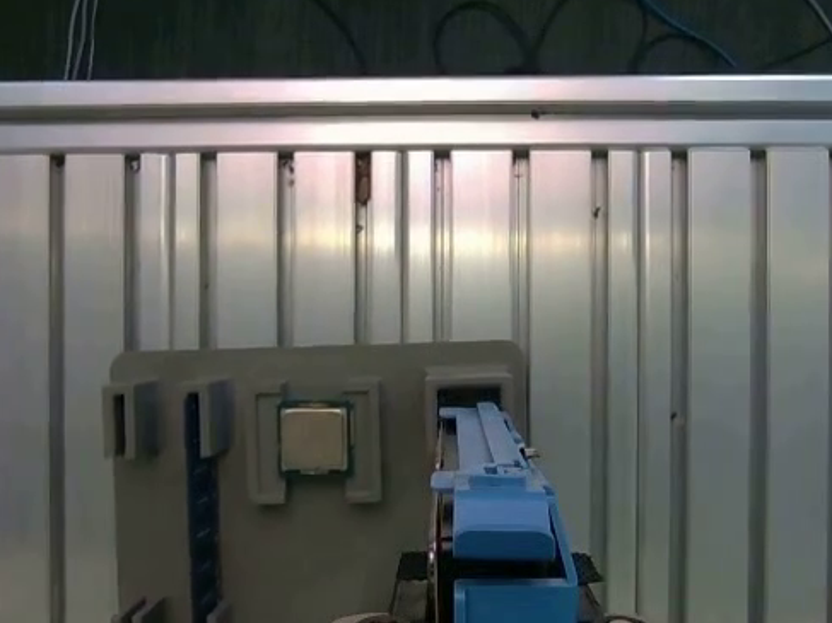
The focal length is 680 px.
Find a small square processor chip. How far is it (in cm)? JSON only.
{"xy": [315, 437], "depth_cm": 32.3}
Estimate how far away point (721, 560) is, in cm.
33.9
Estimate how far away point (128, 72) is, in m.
1.194
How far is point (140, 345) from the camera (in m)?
0.347
